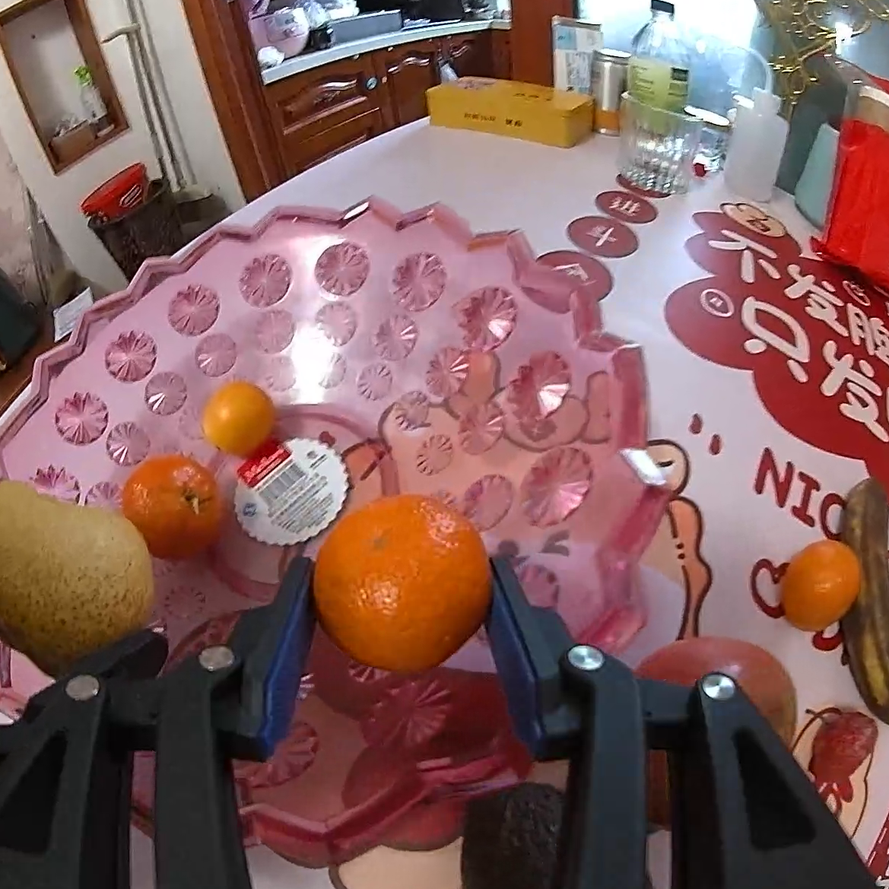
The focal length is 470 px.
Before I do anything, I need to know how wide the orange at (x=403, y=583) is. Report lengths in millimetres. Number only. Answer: 41
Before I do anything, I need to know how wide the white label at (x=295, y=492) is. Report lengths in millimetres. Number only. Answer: 55
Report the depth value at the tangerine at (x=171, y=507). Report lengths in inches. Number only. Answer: 6.4
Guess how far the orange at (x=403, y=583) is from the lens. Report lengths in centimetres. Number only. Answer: 9.6
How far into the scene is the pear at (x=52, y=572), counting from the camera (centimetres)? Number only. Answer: 9.3
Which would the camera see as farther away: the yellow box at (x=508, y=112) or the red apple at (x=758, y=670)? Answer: yellow box
